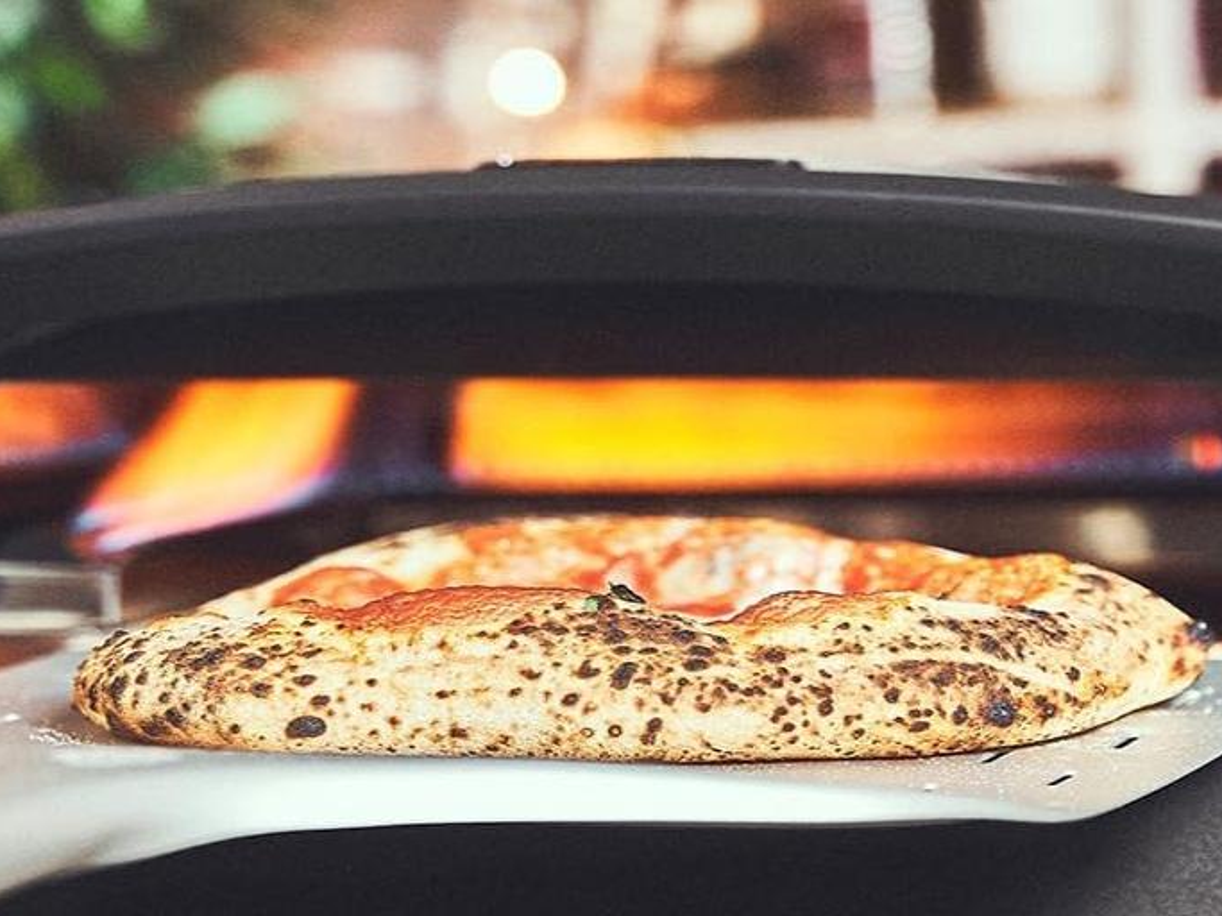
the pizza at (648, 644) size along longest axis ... 0.296 m
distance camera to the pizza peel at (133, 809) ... 0.849 m
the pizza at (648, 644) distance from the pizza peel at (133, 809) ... 0.167 m
